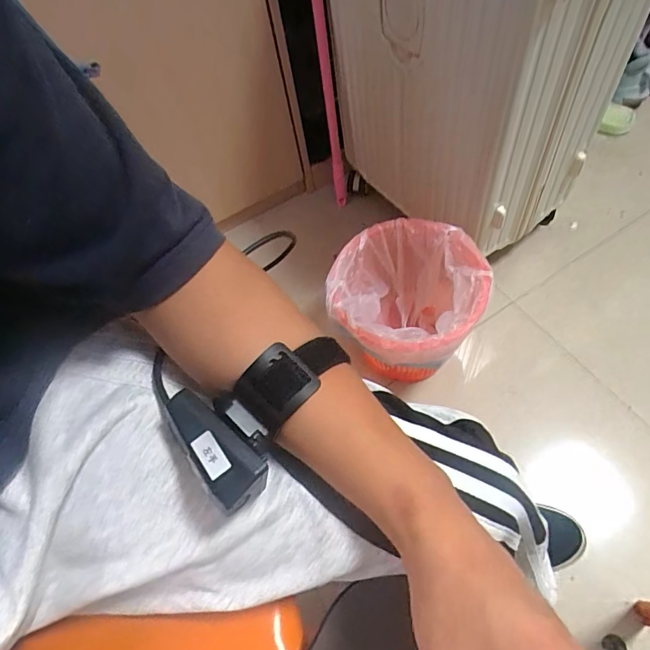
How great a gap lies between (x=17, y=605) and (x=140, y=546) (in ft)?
0.22

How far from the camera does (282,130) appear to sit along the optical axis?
41.27 inches

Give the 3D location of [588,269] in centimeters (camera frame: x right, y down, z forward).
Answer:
(53.4, -11.2, 91.4)

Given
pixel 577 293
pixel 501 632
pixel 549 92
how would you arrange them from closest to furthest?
pixel 501 632
pixel 549 92
pixel 577 293

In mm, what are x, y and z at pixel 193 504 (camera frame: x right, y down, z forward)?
(-78, 107, 268)

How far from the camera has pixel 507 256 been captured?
944mm

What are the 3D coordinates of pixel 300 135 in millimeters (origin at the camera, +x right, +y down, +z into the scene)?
(-56, -440, 1047)

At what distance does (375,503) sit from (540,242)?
879mm

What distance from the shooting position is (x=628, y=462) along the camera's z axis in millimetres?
726

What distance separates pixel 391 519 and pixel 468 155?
1.03 m

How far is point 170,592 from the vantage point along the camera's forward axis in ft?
0.99

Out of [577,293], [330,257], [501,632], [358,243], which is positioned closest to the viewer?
[501,632]

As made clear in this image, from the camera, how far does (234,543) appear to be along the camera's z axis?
26.7 cm

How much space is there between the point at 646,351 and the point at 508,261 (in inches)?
11.60

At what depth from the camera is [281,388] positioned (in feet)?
0.81

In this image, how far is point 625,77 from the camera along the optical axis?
1119 millimetres

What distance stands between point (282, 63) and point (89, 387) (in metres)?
0.85

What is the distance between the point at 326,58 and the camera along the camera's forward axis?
35.46 inches

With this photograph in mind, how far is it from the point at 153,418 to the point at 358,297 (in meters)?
0.48

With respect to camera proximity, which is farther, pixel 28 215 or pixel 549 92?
pixel 549 92

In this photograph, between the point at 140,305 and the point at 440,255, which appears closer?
the point at 140,305

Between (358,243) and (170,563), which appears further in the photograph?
(358,243)

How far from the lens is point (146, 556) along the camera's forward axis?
27.5cm
